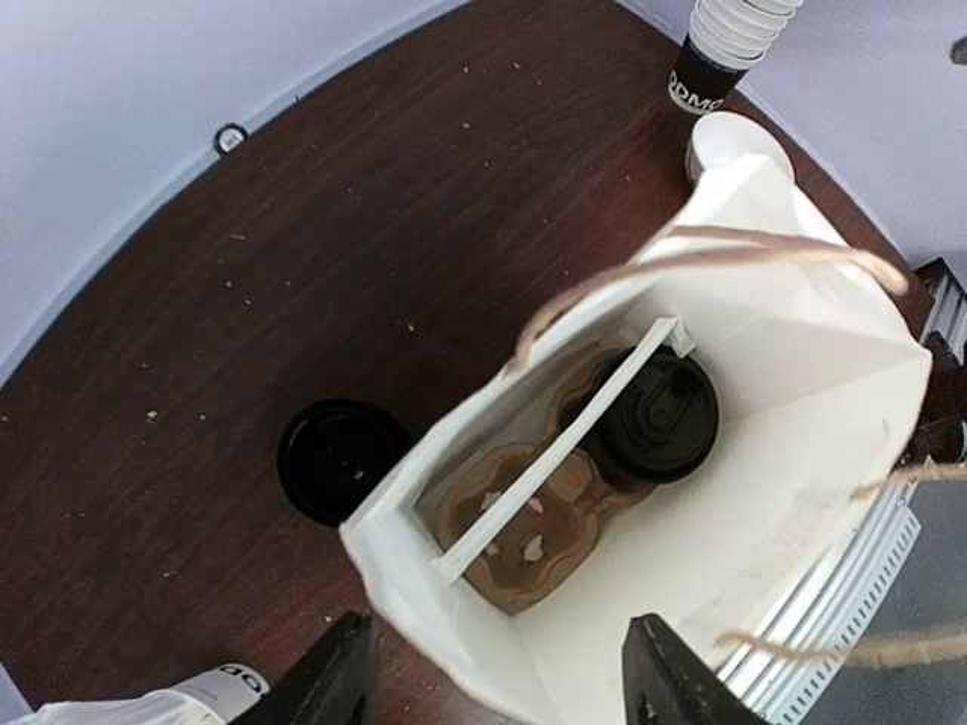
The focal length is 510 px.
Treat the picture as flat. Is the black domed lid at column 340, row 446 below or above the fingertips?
Above.
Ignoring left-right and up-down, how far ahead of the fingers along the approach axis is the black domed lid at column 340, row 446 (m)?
0.233 m.
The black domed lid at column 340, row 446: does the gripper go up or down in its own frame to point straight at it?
Down.
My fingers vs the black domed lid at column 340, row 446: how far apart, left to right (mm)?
114 mm left.
